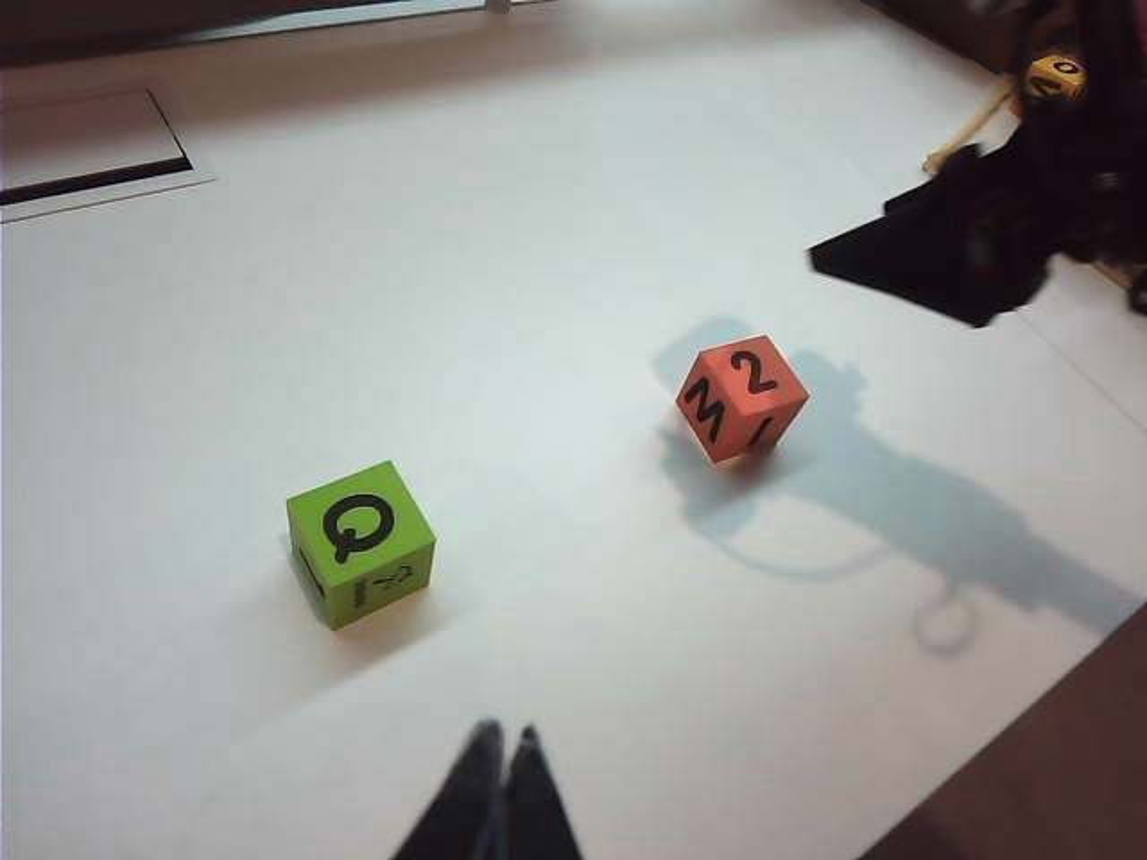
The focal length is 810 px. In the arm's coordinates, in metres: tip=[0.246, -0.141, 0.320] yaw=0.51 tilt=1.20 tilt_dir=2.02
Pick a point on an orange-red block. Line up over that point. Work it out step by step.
Orange-red block: at (739, 400)
Spot straight below the gripper: below the image
Offset right in the image ≈ 0.133 m
Offset up in the image ≈ 0.288 m
Image right, in the arm's axes = (cos(yaw), sin(yaw)) = (cos(0.51), sin(0.51)) = (0.873, 0.488)
Image up, in the arm's axes = (-sin(yaw), cos(yaw)) = (-0.488, 0.873)
Move = offset right × image right + offset up × image up = 0.133 × (0.873, 0.488) + 0.288 × (-0.488, 0.873) = (-0.024, 0.316) m
Target = tip + move = (0.246, -0.141) + (-0.024, 0.316) = (0.222, 0.175) m
Distance to move = √((-0.024)² + 0.316²) = 0.317 m
Lined up to begin with (within 0.02 m)? 0.317 ≥ 0.02, so no
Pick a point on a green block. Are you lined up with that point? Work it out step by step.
Green block: at (361, 543)
Spot straight below the gripper: below the image
Offset right in the image ≈ -0.058 m
Offset up in the image ≈ 0.167 m
Image right, in the arm's axes = (cos(yaw), sin(yaw)) = (cos(0.51), sin(0.51)) = (0.873, 0.488)
Image up, in the arm's axes = (-sin(yaw), cos(yaw)) = (-0.488, 0.873)
Move = offset right × image right + offset up × image up = -0.058 × (0.873, 0.488) + 0.167 × (-0.488, 0.873) = (-0.132, 0.117) m
Target = tip + move = (0.246, -0.141) + (-0.132, 0.117) = (0.114, -0.024) m
Distance to move = √((-0.132)² + 0.117²) = 0.176 m
Lined up (within 0.02 m)? 0.176 ≥ 0.02, so no
